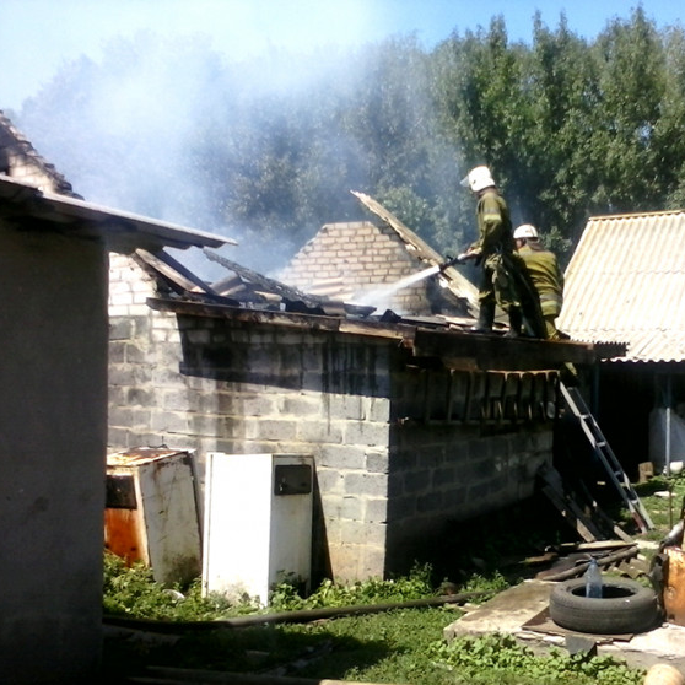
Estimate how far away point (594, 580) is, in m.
6.848
